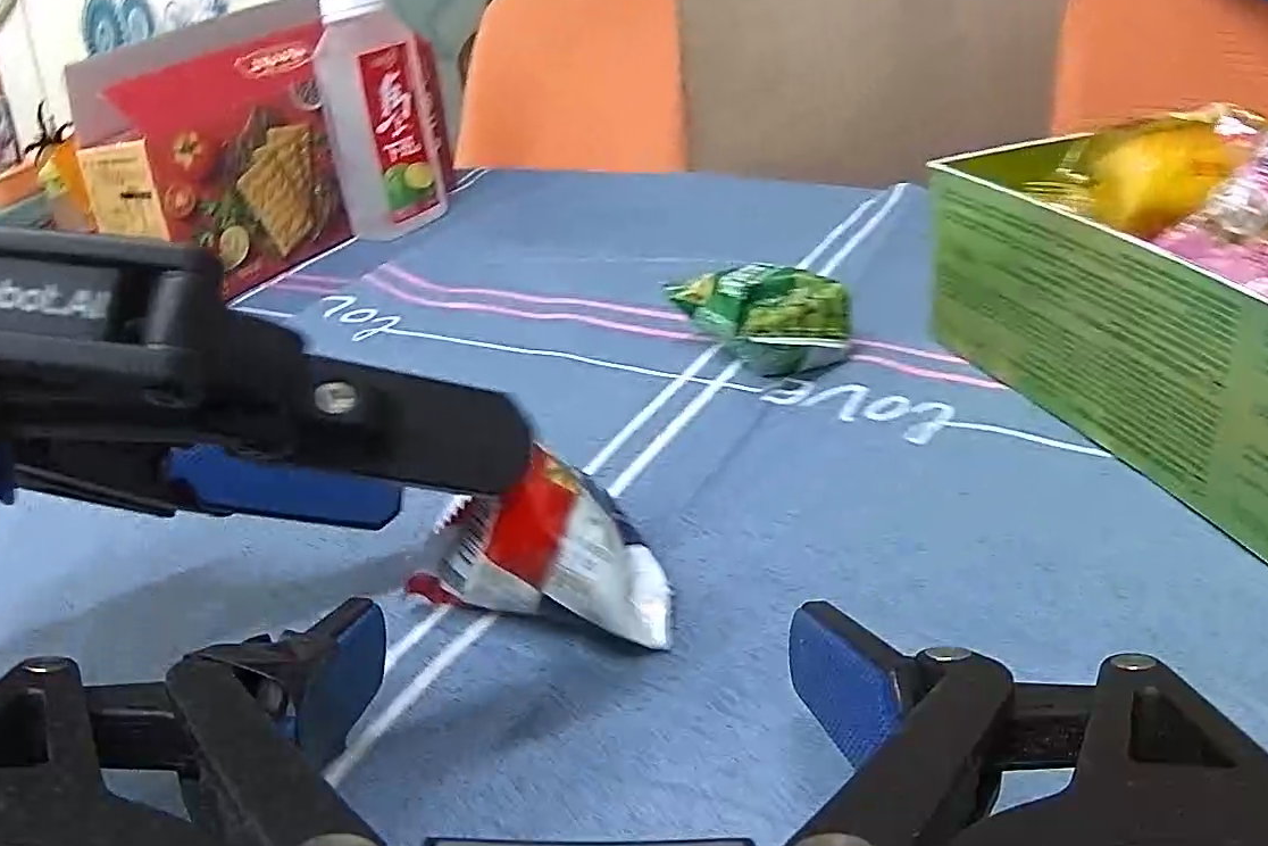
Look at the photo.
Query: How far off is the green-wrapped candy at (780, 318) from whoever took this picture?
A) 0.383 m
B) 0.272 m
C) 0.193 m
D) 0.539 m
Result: B
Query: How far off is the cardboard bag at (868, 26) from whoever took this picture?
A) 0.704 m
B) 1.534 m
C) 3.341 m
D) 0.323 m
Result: A
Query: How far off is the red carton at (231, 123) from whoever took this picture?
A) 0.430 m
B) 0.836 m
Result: A
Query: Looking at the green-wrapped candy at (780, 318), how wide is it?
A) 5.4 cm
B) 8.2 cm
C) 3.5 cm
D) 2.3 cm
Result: A
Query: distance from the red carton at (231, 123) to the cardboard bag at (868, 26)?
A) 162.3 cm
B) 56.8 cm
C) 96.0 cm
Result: B
